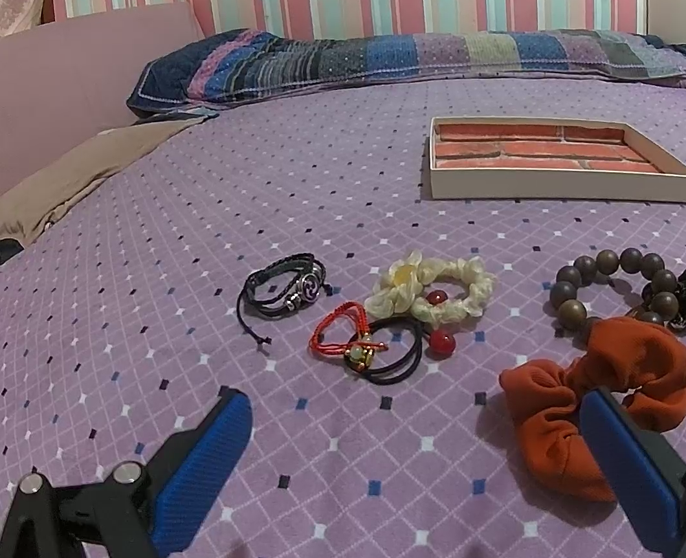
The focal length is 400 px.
(1) From where this photo was taken, how far away is the shallow tray at (562, 184)?
Solution: 37.0 cm
(2) Quick one: depth of the patchwork pillow at (413, 61)?
Solution: 111.8 cm
(3) How much farther from the camera is the surface at (504, 68) than the orange scrunchie at (658, 361)?
Solution: 91.8 cm
